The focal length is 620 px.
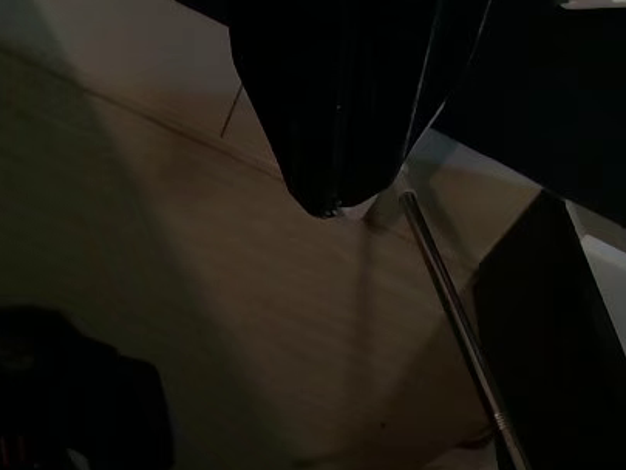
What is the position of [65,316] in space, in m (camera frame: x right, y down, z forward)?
(-0.433, 0.141, 1.043)

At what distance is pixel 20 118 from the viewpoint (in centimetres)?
85.6

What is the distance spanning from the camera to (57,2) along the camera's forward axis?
0.767 m

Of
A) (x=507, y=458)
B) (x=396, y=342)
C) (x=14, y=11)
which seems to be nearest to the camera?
(x=507, y=458)

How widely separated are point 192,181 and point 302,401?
0.456 metres

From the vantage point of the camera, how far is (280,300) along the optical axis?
969 mm

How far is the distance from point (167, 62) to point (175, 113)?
2.66 inches

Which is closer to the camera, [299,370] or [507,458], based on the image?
[507,458]

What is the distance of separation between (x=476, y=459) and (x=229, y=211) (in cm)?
52.5

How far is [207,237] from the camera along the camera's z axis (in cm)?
92.1

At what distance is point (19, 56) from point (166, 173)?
0.245 meters

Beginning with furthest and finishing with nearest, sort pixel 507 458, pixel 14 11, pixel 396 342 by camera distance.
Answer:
pixel 396 342 → pixel 14 11 → pixel 507 458

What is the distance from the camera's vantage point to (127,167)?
0.877m

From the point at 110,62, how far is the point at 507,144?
0.520 meters

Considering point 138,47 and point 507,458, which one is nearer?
point 507,458

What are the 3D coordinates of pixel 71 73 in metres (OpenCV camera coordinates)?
(-0.323, -0.217, 0.815)

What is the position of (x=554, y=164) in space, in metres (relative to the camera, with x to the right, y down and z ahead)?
(0.301, -0.088, 0.790)

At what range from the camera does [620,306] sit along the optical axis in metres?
0.676

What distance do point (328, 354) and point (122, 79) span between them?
532 millimetres

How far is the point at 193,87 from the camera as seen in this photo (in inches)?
31.73

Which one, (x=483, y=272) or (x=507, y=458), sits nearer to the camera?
(x=507, y=458)

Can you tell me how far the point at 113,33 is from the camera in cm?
78.0

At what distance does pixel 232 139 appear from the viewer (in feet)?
2.750
